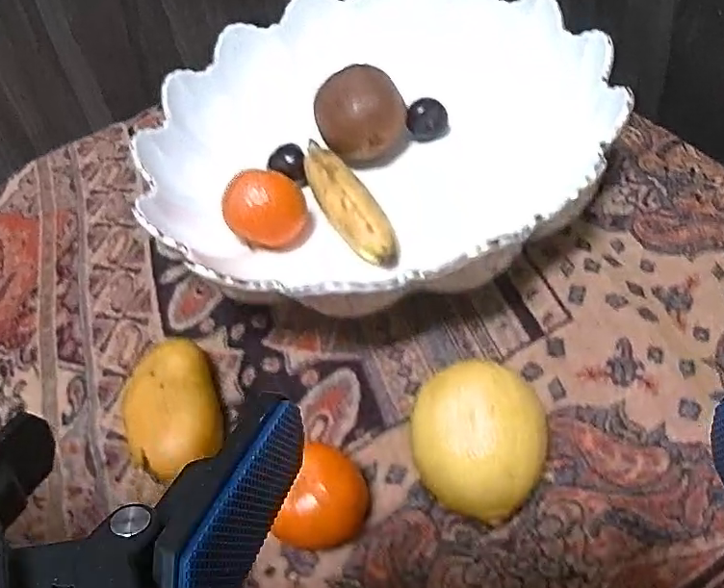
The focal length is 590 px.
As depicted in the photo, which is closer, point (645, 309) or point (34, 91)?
point (645, 309)

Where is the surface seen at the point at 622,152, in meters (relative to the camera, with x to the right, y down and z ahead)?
(0.157, -0.086, 0.330)

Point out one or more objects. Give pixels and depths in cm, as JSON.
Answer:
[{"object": "white scalloped bowl", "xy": [526, 110], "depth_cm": 35.2}, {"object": "mango", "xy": [173, 409], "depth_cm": 25.7}, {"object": "pale yellow fruit", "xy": [479, 437], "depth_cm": 20.6}]

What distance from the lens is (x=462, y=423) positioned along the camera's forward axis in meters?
0.21

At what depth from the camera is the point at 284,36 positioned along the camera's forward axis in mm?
404

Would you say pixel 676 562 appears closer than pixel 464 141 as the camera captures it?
Yes

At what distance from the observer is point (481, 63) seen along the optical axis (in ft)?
1.24

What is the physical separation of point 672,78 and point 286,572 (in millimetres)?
418

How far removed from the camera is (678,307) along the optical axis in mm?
265

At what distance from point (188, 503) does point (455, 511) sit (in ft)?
0.50

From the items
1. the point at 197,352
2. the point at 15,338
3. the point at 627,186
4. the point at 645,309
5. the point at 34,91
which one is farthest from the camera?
the point at 34,91

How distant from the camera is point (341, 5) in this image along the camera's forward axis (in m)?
0.41

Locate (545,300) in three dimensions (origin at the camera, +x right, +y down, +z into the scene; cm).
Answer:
(9.1, 0.4, 28.7)

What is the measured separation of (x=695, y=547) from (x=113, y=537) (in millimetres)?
217

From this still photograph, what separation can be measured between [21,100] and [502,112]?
0.43 m

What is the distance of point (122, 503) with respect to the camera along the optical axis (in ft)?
0.88

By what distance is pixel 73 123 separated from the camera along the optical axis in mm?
514

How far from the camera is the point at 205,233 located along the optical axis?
0.32m
